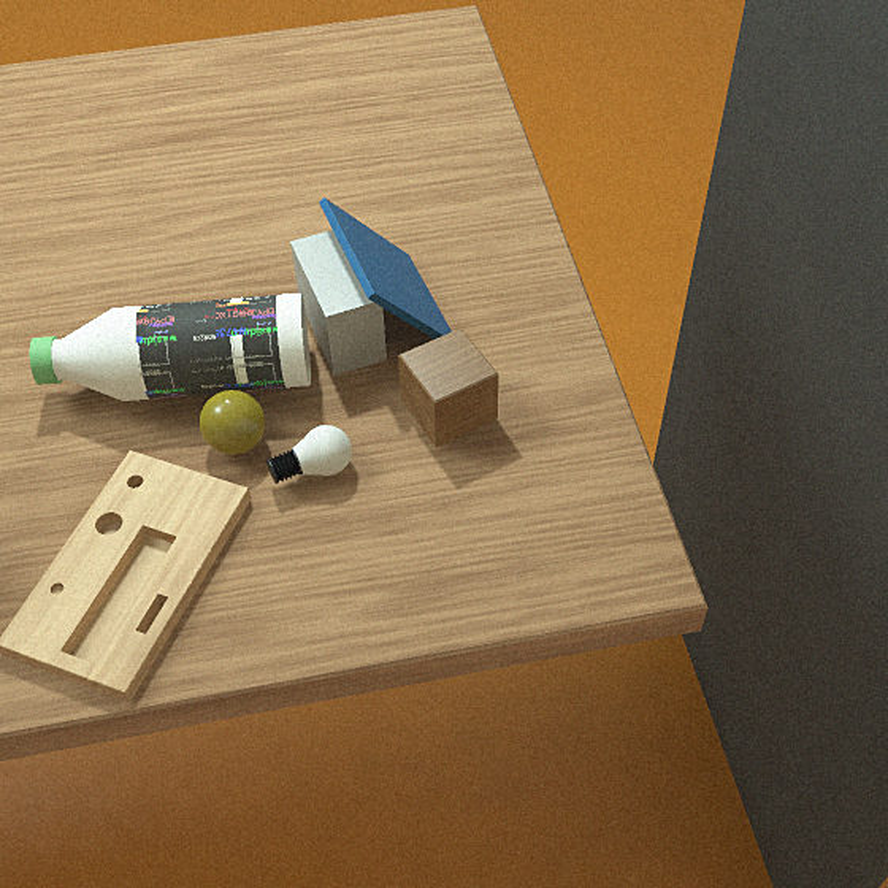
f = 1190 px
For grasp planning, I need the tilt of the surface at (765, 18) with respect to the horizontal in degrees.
90
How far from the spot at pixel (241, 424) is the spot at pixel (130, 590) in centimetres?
11.7
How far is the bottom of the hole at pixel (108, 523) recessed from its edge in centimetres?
0.9
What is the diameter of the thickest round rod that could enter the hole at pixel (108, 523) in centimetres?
1.6
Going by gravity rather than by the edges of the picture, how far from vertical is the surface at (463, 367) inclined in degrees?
90
